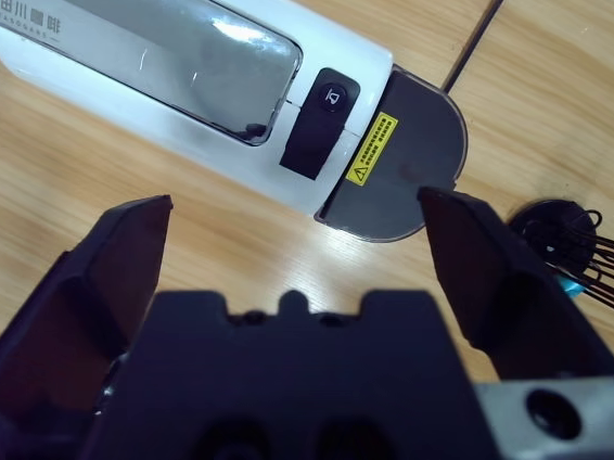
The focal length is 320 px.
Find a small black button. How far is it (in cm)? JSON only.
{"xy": [332, 93], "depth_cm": 14.4}
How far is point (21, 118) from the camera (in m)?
0.371
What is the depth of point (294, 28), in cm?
14.6
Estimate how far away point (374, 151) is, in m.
0.200
